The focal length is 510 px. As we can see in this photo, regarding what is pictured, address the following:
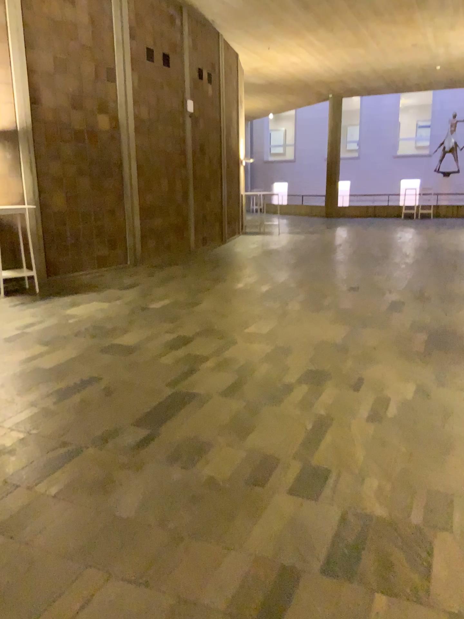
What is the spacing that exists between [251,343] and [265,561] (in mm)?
2779

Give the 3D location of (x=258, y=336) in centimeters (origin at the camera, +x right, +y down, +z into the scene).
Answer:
(26, 32, 492)

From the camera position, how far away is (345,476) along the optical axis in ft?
8.50

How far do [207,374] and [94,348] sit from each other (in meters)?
1.25

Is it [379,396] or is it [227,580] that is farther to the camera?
[379,396]

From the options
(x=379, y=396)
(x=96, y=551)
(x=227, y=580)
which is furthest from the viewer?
(x=379, y=396)

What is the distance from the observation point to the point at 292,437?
9.81 ft

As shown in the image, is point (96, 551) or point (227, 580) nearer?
point (227, 580)

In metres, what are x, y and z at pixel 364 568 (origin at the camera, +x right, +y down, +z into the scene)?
(0.51, 1.01, 1.96)

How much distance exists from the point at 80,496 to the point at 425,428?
1996 millimetres

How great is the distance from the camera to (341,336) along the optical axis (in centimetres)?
488

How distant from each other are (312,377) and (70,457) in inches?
73.8

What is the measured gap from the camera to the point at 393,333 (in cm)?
493

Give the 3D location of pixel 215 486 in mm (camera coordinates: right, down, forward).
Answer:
(-78, 901, 2531)

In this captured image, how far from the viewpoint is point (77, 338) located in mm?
4918

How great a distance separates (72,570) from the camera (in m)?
1.98

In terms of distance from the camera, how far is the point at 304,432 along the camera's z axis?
9.99 ft

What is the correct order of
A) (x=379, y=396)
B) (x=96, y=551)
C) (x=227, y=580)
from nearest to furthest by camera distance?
(x=227, y=580)
(x=96, y=551)
(x=379, y=396)

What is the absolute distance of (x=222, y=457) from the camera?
2.80 meters

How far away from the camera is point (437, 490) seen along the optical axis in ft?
8.06

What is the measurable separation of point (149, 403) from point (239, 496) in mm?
1209

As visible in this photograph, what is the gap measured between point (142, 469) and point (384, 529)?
1226 mm
